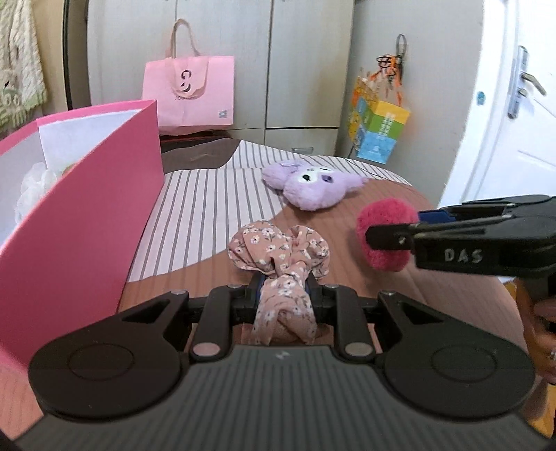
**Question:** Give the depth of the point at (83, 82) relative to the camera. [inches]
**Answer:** 30.1

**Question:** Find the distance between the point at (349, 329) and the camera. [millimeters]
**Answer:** 69

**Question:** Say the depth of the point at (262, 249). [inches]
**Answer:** 5.6

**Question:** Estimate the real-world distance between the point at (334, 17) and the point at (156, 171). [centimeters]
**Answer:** 98.5

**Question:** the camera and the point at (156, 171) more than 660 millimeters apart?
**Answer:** No.

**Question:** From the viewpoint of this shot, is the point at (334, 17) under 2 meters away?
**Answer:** Yes.

